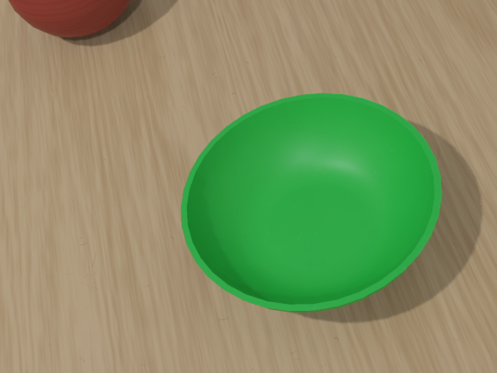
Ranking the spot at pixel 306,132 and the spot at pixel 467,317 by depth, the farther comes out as the spot at pixel 306,132.
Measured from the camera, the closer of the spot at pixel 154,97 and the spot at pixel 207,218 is the spot at pixel 207,218.
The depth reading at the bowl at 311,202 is 41 cm.
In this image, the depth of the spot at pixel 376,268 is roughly 37 cm.
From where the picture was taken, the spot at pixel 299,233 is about 40 cm away.
